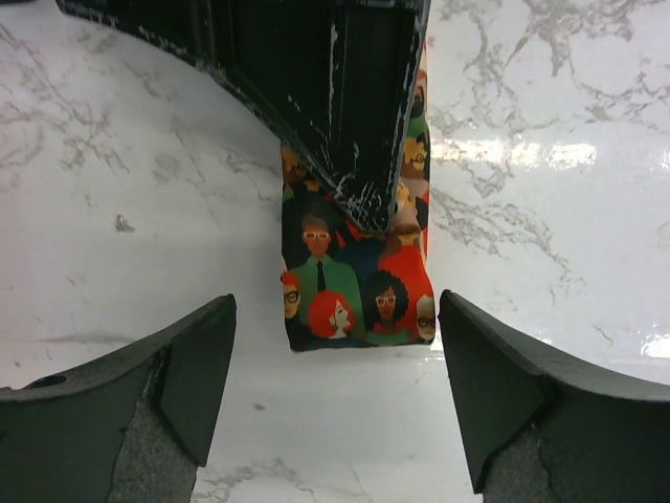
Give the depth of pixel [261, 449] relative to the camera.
192 millimetres.
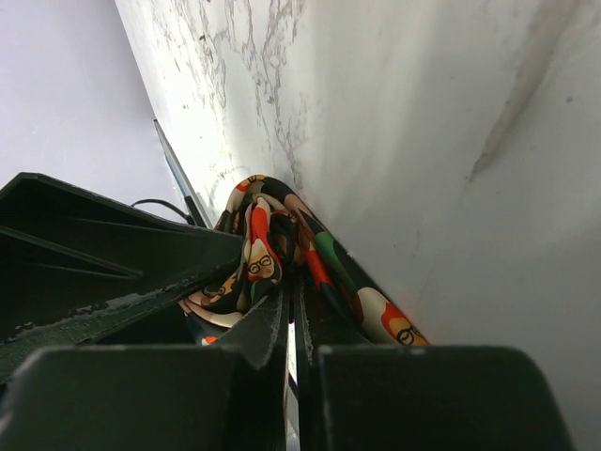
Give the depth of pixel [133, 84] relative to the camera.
620 millimetres.
